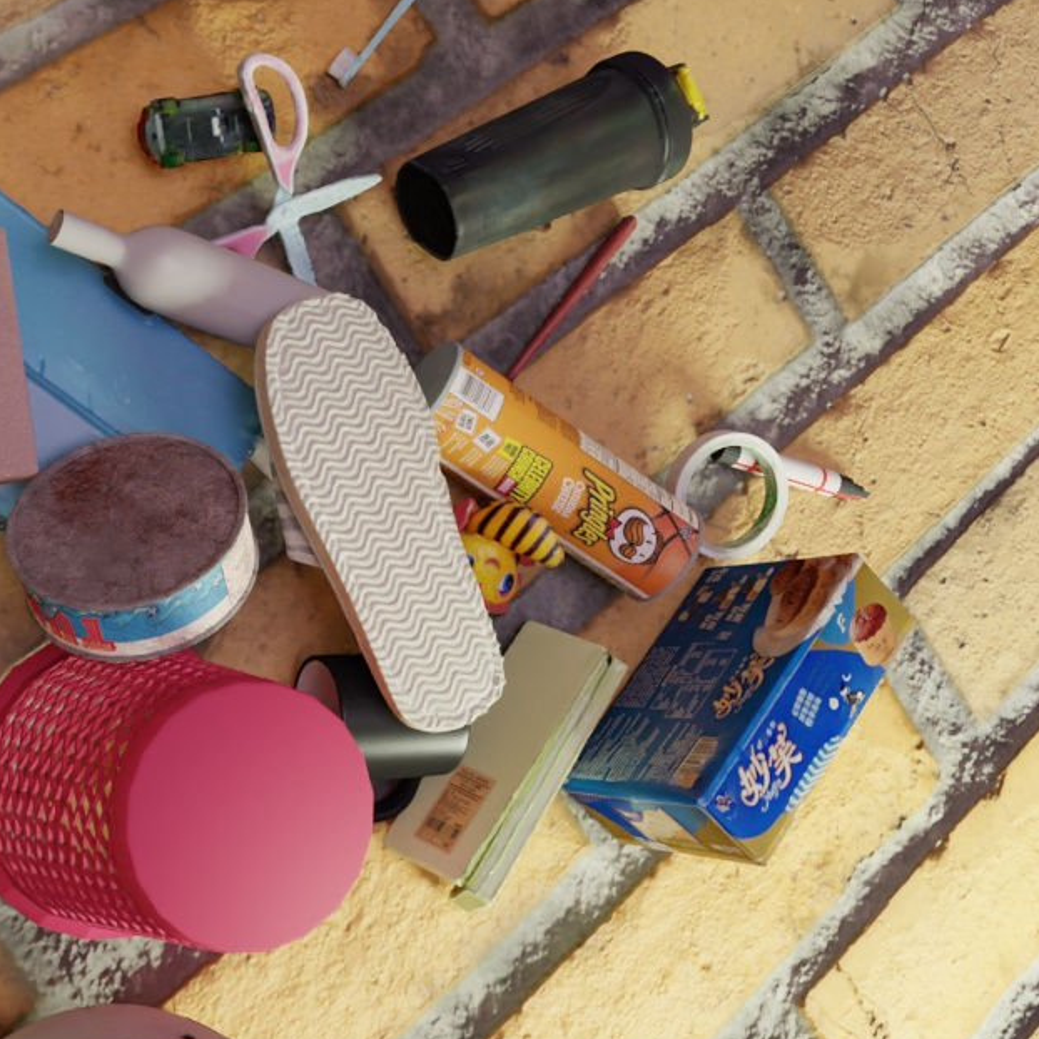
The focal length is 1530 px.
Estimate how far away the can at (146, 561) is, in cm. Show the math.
Edge pixels: (6, 547), (256, 547)
Physical size parallel to the image plane ≈ 13.5 cm
Size in the image = 256 - 6 = 250 px
Depth = focal length · physical size / size in the image = 1530 · 13.5 / 250 = 82.6 cm
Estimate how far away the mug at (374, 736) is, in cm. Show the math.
Edge pixels: (310, 656), (402, 811)
Physical size parallel to the image plane ≈ 11.3 cm
Size in the image = √((402 - 310)² + (811 - 656)²) = 180 px
Depth = focal length · physical size / size in the image = 1530 · 11.3 / 180 = 96.0 cm
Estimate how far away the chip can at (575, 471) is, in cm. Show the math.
Edge pixels: (416, 372), (691, 566)
Physical size parallel to the image plane ≈ 22.5 cm
Size in the image = √((691 - 416)² + (566 - 372)²) = 337 px
Depth = focal length · physical size / size in the image = 1530 · 22.5 / 337 = 102.2 cm
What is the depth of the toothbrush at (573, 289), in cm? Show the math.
Edge pixels: (634, 215), (509, 379)
Physical size parallel to the image plane ≈ 14.5 cm
Size in the image = √((634 - 509)² + (379 - 215)²) = 206 px
Depth = focal length · physical size / size in the image = 1530 · 14.5 / 206 = 107.7 cm
